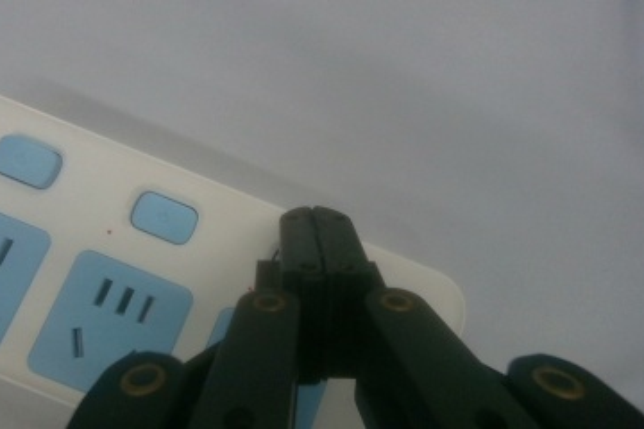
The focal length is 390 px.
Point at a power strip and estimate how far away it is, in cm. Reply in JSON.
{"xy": [81, 251], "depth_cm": 10.6}
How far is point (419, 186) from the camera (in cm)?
15.0
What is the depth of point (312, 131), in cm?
15.0
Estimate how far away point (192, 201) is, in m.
0.11
